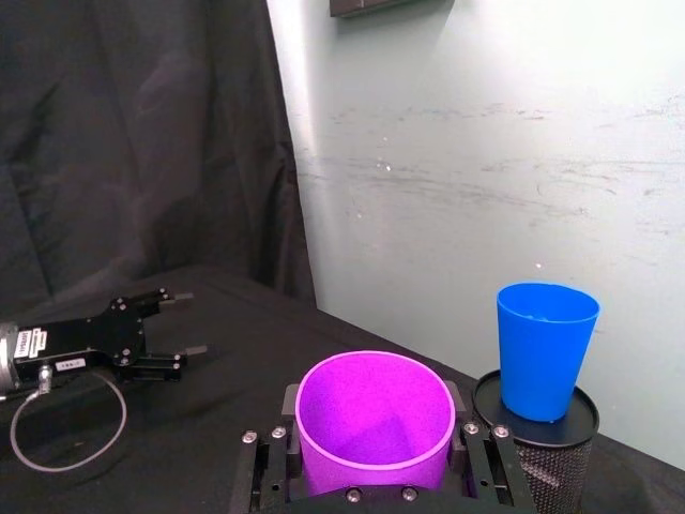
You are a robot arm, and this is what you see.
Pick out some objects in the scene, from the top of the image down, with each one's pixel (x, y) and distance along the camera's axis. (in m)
1. blue cup: [545, 330], 0.257 m
2. black mesh container: [554, 456], 0.267 m

